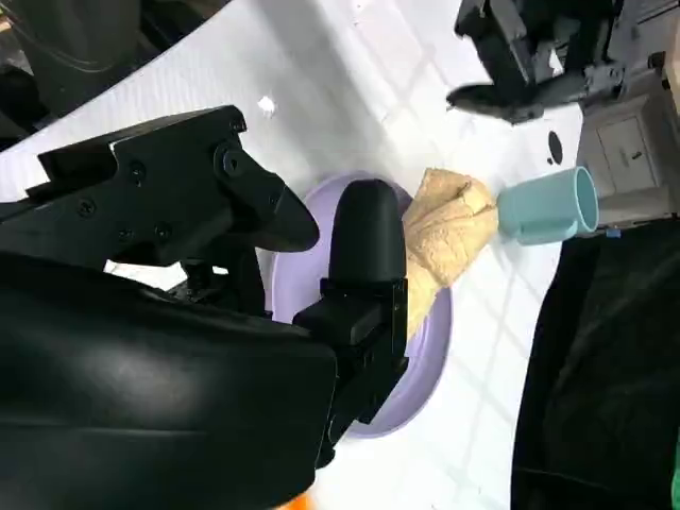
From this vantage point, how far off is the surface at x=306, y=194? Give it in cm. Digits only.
32

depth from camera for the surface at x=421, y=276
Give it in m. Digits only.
0.31

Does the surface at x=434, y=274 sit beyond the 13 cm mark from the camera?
Yes

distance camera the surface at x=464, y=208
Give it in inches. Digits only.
13

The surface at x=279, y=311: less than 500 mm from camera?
Yes

